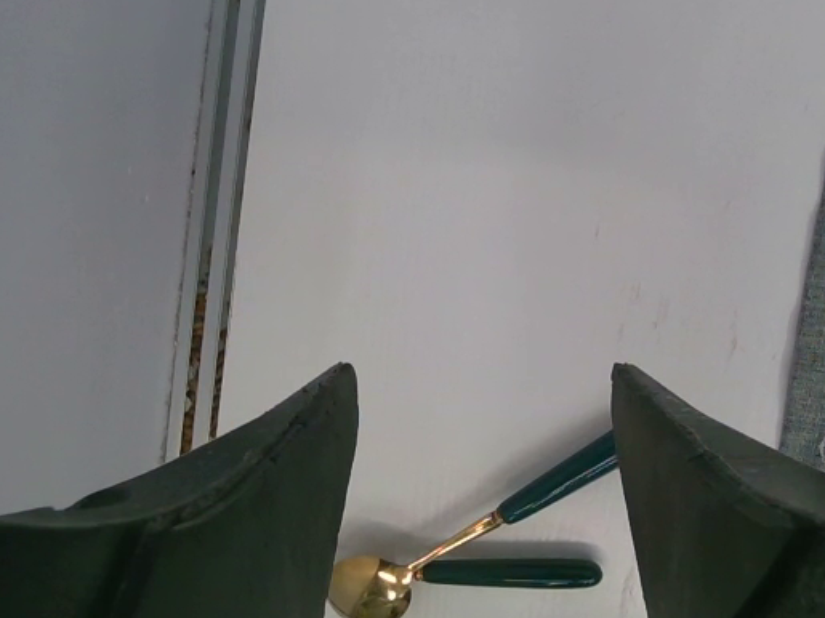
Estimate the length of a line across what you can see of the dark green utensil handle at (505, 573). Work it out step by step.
True size ≈ 8.6 cm
Edges: (422, 573), (601, 573)
Size in the image = 601 − 422 = 179 px
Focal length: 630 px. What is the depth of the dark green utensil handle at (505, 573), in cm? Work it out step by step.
Depth = focal length × true size ÷ size in the image = 630 × 8.6 ÷ 179 = 30.3 cm
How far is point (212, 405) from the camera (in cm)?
35.8
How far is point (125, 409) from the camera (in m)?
0.352
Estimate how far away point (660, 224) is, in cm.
27.9
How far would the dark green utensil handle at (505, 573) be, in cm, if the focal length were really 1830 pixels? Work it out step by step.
Depth = focal length × true size ÷ size in the image = 1830 × 8.6 ÷ 179 = 87.9 cm
